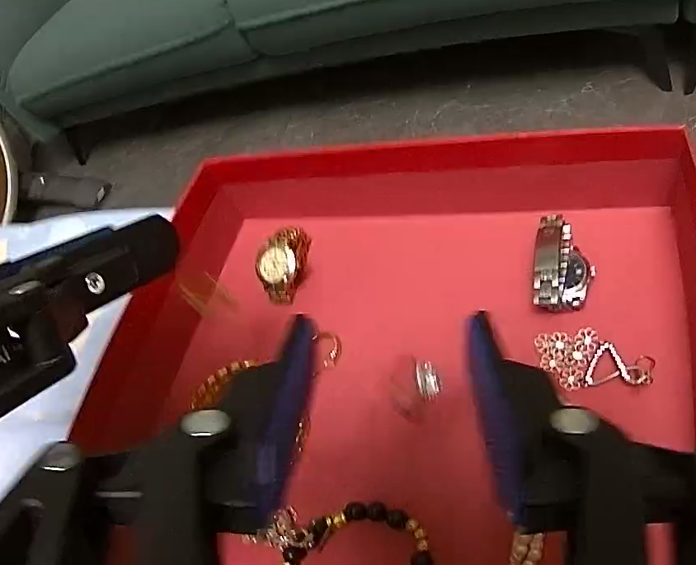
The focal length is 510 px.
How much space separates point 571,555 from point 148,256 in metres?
0.13

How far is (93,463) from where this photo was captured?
0.07 metres

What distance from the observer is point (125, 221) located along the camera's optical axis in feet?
1.12

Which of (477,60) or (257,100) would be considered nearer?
(477,60)

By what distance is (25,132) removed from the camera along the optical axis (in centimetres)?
112.9

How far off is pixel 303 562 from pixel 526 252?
0.529ft

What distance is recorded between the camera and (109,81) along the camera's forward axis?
2.831 feet

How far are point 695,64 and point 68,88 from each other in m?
1.22

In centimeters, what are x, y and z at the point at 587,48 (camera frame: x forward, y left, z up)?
(82.7, -46.4, 44.1)

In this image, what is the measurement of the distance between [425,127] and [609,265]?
0.73 metres

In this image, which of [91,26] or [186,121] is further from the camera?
[186,121]

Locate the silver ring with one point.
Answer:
[425, 384]

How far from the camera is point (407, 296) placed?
228 millimetres

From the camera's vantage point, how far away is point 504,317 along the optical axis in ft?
0.67

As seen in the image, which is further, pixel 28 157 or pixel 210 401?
pixel 28 157

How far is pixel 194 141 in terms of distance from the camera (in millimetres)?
1123

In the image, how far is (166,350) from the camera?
0.24 m

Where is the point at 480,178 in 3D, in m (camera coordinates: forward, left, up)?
(0.217, -0.059, 0.046)
